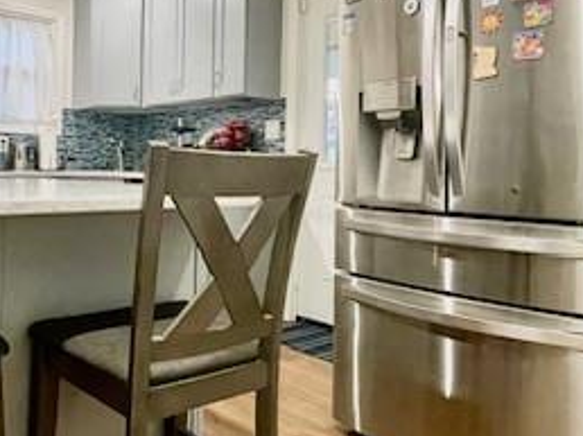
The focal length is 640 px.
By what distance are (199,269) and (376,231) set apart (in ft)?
2.09

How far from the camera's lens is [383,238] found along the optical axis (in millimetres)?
2205

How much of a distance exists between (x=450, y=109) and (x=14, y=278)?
1.34m

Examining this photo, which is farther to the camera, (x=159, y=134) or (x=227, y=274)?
(x=159, y=134)

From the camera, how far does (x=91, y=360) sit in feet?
4.30

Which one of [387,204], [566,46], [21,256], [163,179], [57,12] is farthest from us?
[57,12]

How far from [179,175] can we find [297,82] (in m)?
2.83

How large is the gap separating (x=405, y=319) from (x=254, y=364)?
837 millimetres

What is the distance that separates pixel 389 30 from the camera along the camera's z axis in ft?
7.09

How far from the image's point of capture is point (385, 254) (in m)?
2.20

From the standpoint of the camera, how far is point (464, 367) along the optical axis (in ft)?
6.63

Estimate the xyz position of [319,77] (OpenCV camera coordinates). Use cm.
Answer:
(15, -84, 377)

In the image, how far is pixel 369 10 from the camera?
222 cm

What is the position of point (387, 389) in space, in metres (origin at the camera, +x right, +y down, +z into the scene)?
(0.30, 0.55, 2.21)

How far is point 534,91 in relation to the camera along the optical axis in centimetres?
187

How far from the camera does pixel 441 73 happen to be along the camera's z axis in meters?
2.02

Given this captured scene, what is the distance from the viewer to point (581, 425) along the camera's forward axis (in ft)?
6.03

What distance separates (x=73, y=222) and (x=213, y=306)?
0.48 m

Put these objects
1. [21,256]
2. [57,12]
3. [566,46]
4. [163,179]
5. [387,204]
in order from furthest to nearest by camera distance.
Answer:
1. [57,12]
2. [387,204]
3. [566,46]
4. [21,256]
5. [163,179]

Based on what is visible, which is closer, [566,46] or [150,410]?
[150,410]

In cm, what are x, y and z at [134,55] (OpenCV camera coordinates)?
(-114, -118, 443)

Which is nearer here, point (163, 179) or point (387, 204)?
point (163, 179)

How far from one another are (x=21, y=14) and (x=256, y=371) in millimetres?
4005
